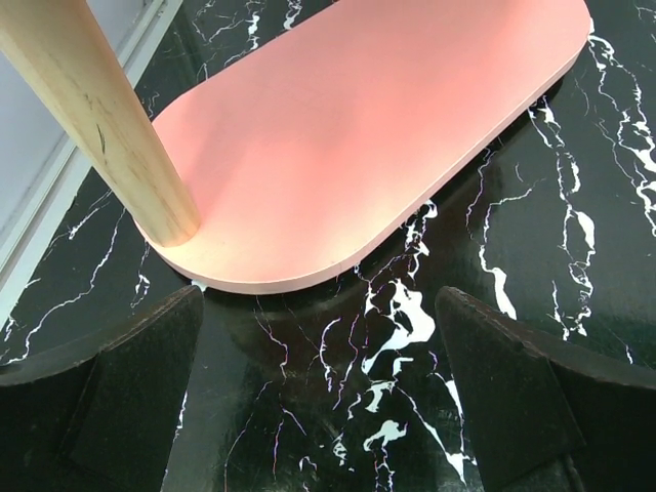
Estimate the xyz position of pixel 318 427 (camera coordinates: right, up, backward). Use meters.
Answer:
(-0.006, -0.090, -0.200)

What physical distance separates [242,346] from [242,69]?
209 millimetres

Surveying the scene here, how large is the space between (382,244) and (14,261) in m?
0.243

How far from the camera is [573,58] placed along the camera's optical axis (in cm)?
29.5

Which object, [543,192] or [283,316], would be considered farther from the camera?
[543,192]

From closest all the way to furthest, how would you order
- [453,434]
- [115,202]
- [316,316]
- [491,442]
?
[491,442]
[453,434]
[316,316]
[115,202]

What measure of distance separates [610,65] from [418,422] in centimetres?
33.2

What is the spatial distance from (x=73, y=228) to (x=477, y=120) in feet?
0.923

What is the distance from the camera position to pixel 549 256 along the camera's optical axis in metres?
0.242

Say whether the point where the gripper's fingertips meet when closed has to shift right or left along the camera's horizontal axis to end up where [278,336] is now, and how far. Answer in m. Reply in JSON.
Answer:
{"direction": "left", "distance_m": 0.027}

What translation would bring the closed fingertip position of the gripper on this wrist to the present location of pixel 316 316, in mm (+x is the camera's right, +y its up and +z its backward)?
(-6, -19, -81)

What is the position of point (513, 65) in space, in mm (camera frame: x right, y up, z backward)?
(133, 134, -287)

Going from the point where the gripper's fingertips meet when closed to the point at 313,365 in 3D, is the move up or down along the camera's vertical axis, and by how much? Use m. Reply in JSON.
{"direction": "down", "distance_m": 0.043}

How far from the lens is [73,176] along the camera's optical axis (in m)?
0.299

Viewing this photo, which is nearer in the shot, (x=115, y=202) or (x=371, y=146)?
(x=371, y=146)

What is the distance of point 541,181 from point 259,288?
20.2cm

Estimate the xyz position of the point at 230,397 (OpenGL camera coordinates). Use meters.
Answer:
(-0.052, -0.078, -0.210)

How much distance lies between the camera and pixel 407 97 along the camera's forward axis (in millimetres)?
275

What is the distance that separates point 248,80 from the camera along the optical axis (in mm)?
295

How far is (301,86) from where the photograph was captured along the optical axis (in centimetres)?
28.7

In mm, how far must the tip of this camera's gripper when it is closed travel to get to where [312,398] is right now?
82

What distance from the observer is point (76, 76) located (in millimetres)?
134

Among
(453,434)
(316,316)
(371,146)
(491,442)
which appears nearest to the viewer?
(491,442)

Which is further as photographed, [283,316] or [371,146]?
[371,146]

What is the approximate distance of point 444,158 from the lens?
0.813ft

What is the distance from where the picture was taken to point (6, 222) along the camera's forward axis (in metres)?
0.282

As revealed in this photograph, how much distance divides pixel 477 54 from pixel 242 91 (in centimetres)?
17.6
